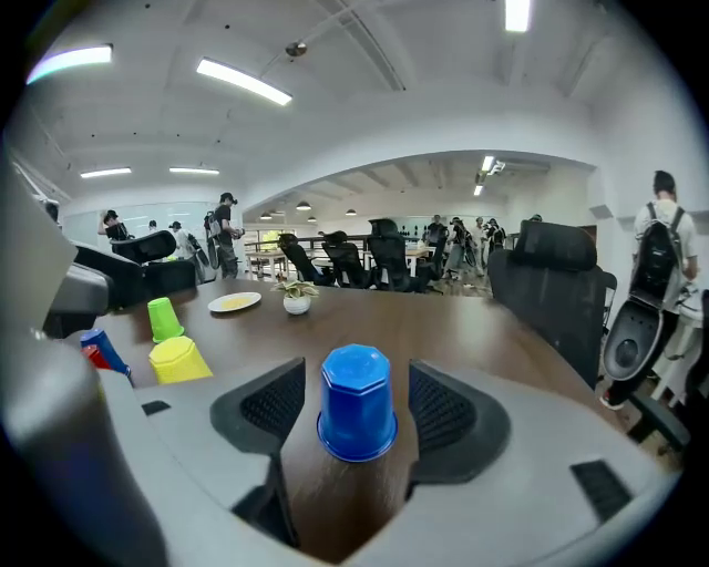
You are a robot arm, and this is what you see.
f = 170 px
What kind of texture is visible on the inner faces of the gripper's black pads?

A fine, grid-like texture

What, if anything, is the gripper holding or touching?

Nothing; its jaws are open around a blue cup

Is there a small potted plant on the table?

Yes, a small plant in a white pot stands on the table.

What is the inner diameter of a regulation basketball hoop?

A regulation basketball hoop has an inner diameter of about 45 centimetres (18 inches).

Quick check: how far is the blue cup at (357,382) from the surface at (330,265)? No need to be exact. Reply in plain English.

Straight line: 2.3 meters.

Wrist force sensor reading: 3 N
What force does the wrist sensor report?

3 N

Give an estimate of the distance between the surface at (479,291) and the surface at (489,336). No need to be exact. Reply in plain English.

It's about 3.3 meters.

